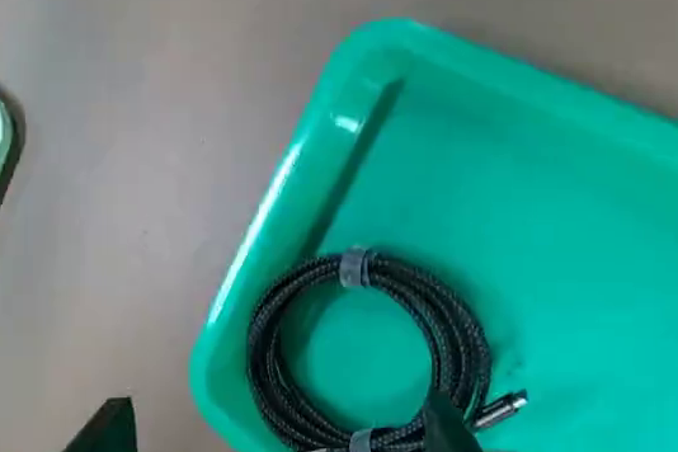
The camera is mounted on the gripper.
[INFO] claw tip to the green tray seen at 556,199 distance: 172 millimeters.
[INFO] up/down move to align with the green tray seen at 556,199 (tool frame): 57 millimeters up.
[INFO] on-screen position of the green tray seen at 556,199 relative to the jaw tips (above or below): Above.
